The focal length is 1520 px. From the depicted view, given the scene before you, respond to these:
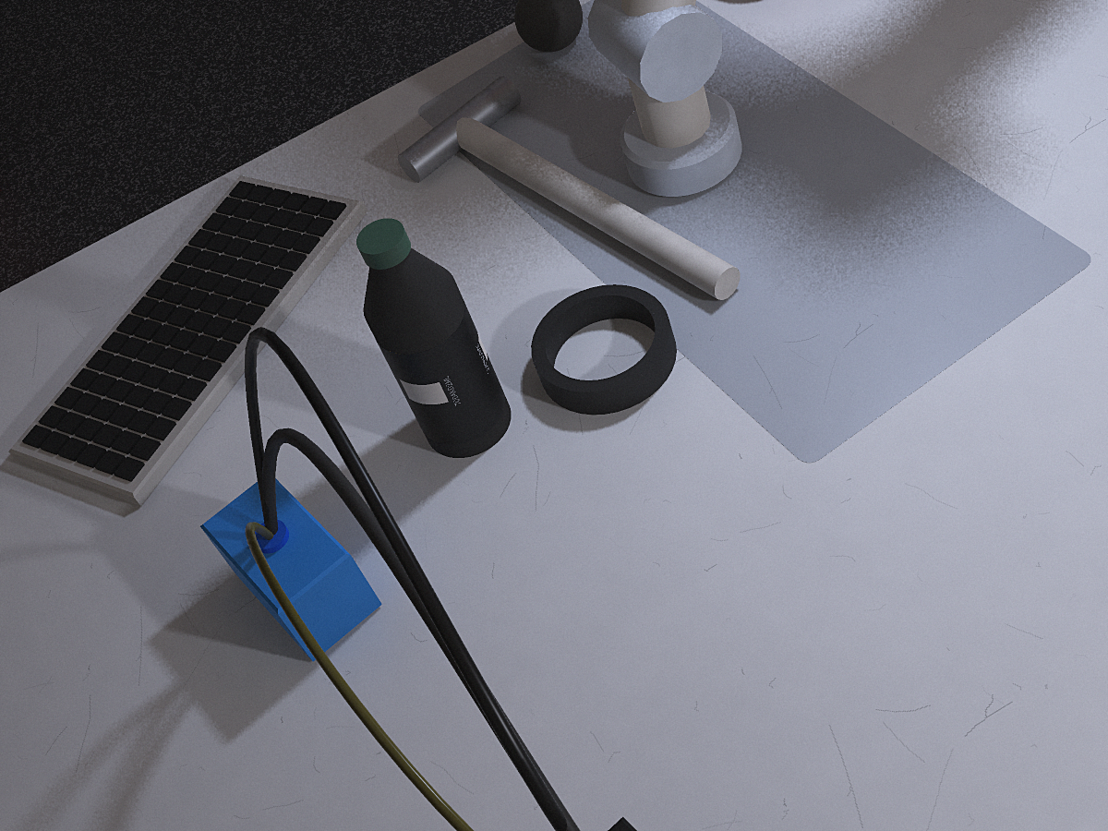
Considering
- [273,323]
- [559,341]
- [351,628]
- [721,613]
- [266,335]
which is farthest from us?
[273,323]

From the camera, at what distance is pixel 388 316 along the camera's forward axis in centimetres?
92.3

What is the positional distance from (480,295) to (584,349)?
0.106 meters

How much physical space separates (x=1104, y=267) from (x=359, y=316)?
52.4 cm

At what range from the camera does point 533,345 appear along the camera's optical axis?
1.034 m

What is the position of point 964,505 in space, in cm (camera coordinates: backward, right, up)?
(-89.7, 24.2, -5.3)

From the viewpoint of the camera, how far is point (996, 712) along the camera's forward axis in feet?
2.660

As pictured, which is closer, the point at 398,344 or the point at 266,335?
the point at 266,335

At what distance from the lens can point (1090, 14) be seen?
44.77 inches

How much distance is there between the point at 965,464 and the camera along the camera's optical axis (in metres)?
0.914

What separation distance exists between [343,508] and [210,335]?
208mm

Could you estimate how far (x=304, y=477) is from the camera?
1.044 metres

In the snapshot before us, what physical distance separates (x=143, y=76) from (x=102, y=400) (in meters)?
2.085

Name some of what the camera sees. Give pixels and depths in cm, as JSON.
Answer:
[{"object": "bottle", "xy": [431, 344], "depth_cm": 93.5}, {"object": "keyboard", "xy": [186, 338], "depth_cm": 114.0}]

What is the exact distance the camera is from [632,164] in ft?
3.674

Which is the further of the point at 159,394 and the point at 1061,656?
the point at 159,394

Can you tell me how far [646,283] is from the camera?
1077 millimetres

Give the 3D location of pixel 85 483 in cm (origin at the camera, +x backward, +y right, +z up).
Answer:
(-108.6, -33.5, -4.9)
